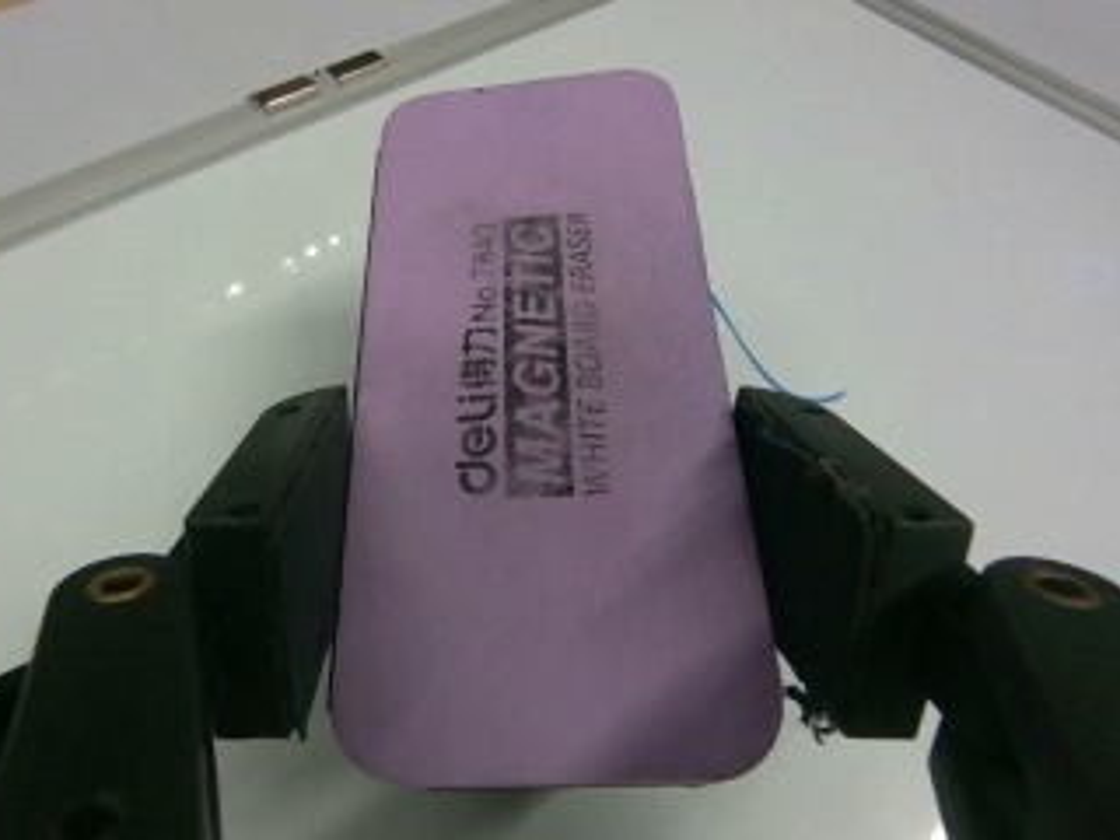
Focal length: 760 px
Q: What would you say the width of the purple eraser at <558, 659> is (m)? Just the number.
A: 0.047
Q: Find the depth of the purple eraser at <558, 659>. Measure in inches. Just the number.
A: 3.3
